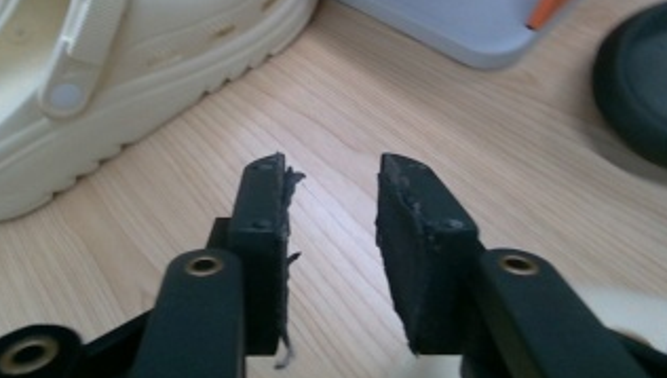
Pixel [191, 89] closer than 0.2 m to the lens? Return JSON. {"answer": false}
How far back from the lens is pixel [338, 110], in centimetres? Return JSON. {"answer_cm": 25.8}
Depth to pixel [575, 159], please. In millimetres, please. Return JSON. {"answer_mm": 226}
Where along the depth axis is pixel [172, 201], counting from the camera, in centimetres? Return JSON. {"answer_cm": 24.1}
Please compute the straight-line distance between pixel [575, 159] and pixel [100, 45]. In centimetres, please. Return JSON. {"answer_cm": 23.3}
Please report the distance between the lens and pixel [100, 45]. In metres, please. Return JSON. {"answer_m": 0.208}
